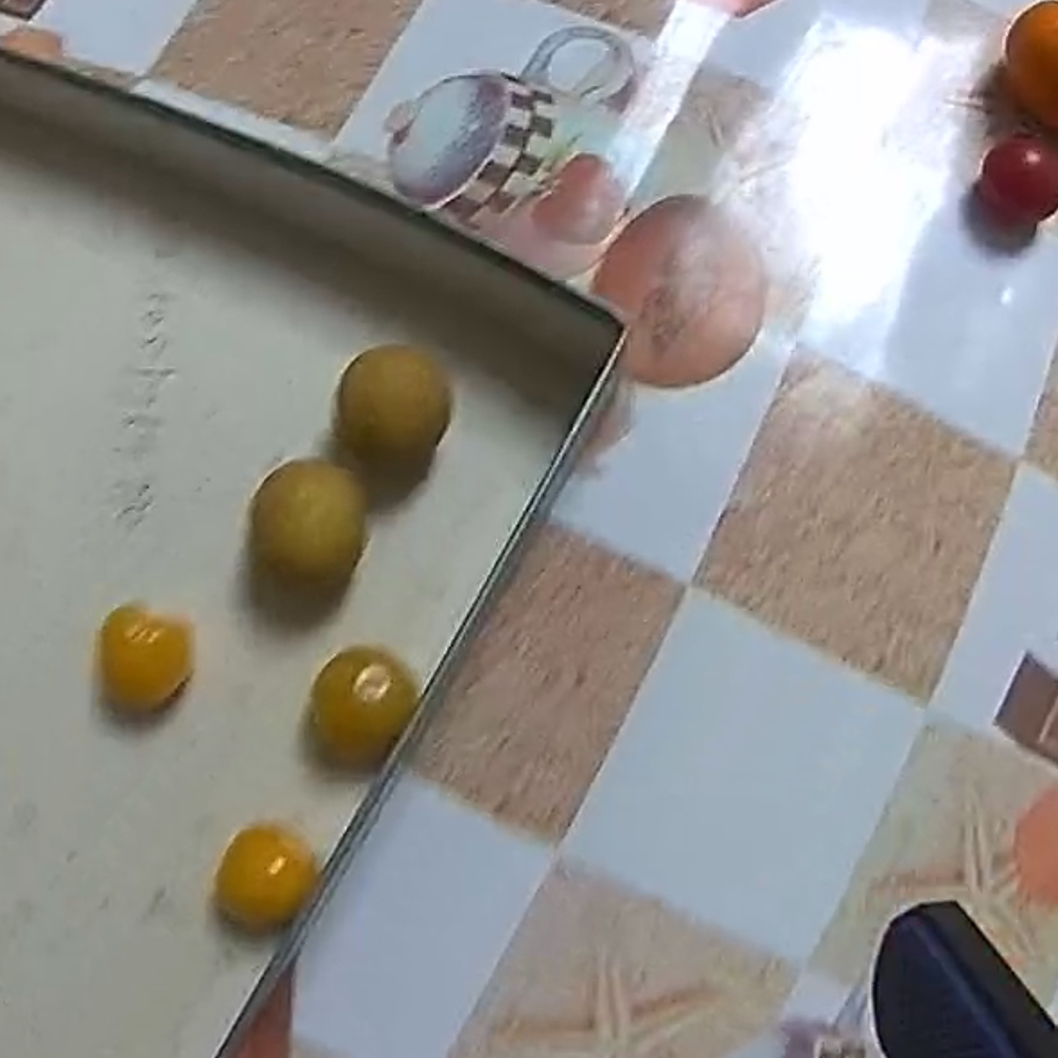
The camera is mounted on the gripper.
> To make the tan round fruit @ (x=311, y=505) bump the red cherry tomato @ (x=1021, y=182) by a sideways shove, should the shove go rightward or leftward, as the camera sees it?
rightward
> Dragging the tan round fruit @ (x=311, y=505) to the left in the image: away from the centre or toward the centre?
away from the centre
